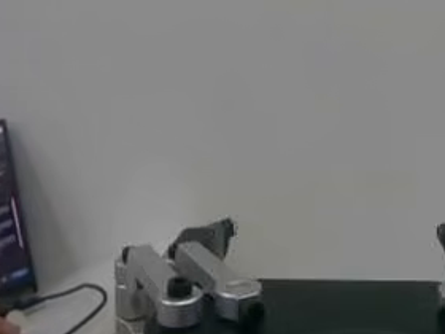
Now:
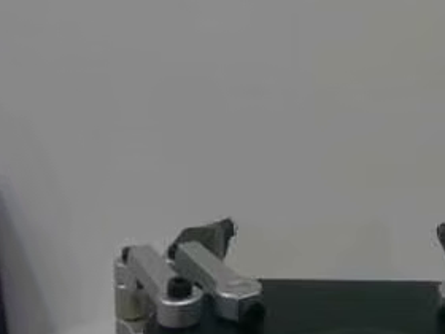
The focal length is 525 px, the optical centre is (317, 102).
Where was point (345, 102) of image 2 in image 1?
[360, 40]
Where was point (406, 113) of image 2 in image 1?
[422, 50]
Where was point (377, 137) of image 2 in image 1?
[393, 75]
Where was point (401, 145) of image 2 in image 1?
[417, 82]
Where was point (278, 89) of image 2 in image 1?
[293, 28]
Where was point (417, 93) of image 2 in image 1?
[433, 29]
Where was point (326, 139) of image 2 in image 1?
[341, 77]
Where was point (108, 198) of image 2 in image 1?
[126, 138]
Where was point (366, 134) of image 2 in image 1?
[381, 72]
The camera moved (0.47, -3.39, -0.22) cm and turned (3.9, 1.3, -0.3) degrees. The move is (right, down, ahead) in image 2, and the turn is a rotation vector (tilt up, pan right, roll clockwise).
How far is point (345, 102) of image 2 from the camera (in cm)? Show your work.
Match in image 1: (360, 40)
Lens distortion: small
Without the rotation = (360, 40) rotated by (-3.9, -1.3, 0.3) degrees = (348, 76)
Disparity in y = 76 - 102 = -26 px
Pixels from centre = 76 - 102 = -26 px
Depth = (focal length × move down - pixels from centre × move ahead) / disparity = (525 × (-3.39) - (-26) × (-0.22)) / (-26) = (-1779.75 - 5.72) / (-26) = -1785.47 / (-26) = 68.7 cm
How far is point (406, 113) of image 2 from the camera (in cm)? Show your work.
Match in image 1: (422, 50)
Lens distortion: small
Without the rotation = (422, 50) rotated by (-3.9, -1.3, 0.3) degrees = (409, 87)
Disparity in y = 87 - 113 = -26 px
Pixels from centre = 87 - 102 = -15 px
Depth = (focal length × move down - pixels from centre × move ahead) / disparity = (525 × (-3.39) - (-15) × (-0.22)) / (-26) = (-1779.75 - 3.3) / (-26) = -1783.05 / (-26) = 68.6 cm
